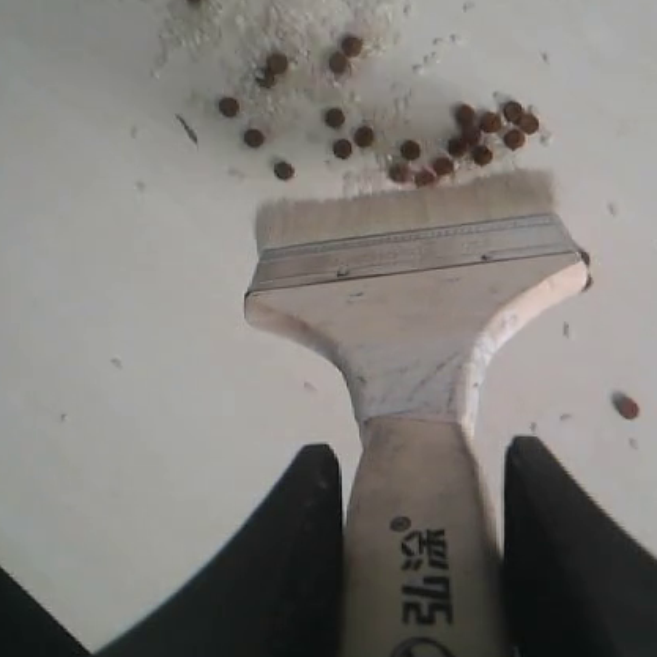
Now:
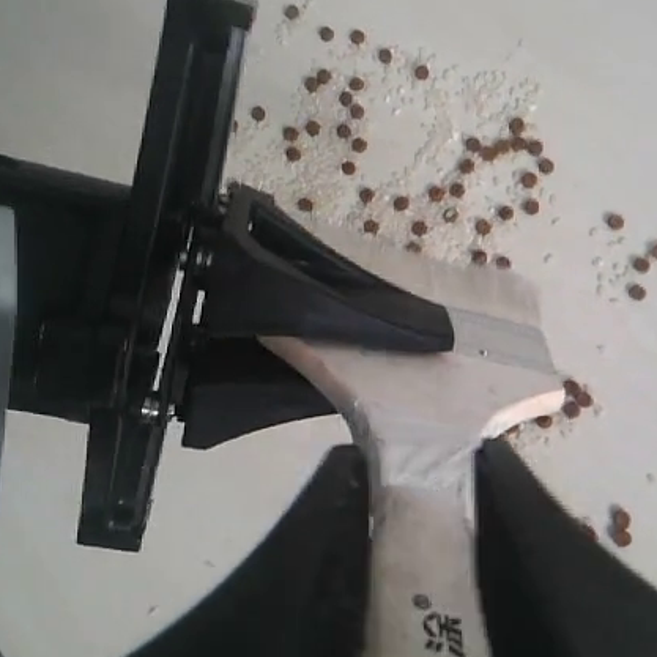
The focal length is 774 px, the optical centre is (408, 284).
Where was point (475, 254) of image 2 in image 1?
out of view
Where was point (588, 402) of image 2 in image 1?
[534, 127]
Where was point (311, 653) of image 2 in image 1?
on the gripper
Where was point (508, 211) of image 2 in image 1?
out of view
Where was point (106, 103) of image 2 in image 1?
out of view
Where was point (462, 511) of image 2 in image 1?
moved
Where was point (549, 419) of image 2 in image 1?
[487, 153]
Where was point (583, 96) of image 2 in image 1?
out of view
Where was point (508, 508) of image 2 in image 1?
on the gripper
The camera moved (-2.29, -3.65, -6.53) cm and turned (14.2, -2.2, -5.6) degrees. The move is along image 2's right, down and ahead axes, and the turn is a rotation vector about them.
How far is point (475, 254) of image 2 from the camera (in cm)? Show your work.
In image 1: out of view, so can't triangulate
Estimated depth ≈ 39.4 cm
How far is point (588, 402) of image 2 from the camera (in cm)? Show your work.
In image 1: (534, 127)
Lens distortion: small
Corrected for the turn = (534, 127) rotated by (-14.2, 2.2, 5.6) degrees = (568, 335)
Disparity in y = 335 - 402 = -67 px
Pixels from centre = 335 - 284 = 51 px
Depth = (focal length * move down - pixels from centre * move ahead) / disparity = (774 * (-3.65) - 51 * (-6.53)) / (-67) = (-2825.1 - (-333.03)) / (-67) = -2492.07 / (-67) = 37.2 cm
